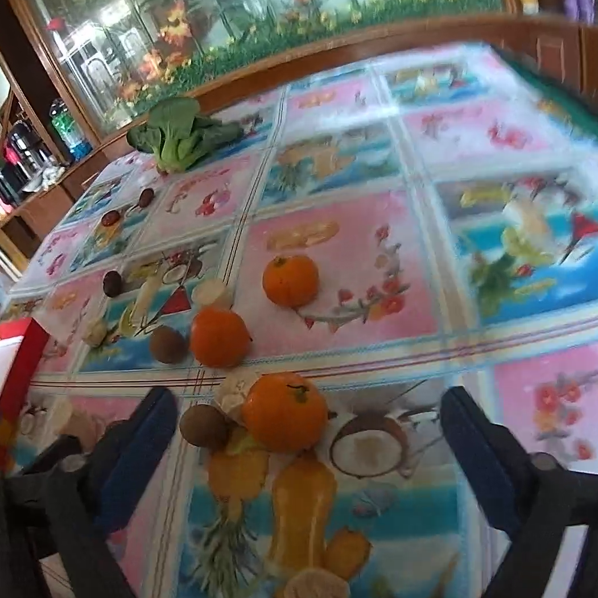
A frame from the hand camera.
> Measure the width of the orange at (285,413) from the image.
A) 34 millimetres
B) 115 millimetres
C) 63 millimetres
A
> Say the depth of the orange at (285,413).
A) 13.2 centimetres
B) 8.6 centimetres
A
